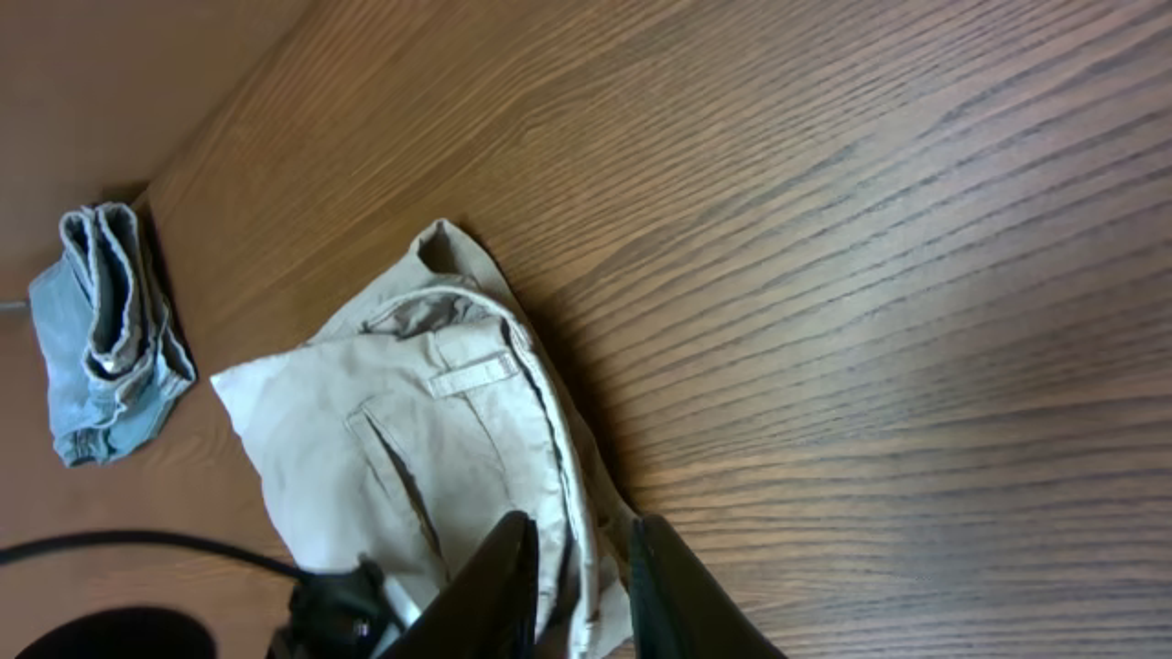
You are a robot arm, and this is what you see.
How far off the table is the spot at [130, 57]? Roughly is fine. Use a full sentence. The spot at [130, 57] is 8 centimetres above the table.
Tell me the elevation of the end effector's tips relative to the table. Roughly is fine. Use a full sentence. The fingertips are 20 centimetres off the table.
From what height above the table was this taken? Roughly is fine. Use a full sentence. The camera is 28 centimetres above the table.
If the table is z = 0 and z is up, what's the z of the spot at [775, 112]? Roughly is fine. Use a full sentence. The spot at [775, 112] is 0 centimetres above the table.
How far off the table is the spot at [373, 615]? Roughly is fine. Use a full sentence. The spot at [373, 615] is 12 centimetres above the table.
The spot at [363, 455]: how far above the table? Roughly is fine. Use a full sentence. Relative to the table, the height of the spot at [363, 455] is 7 centimetres.
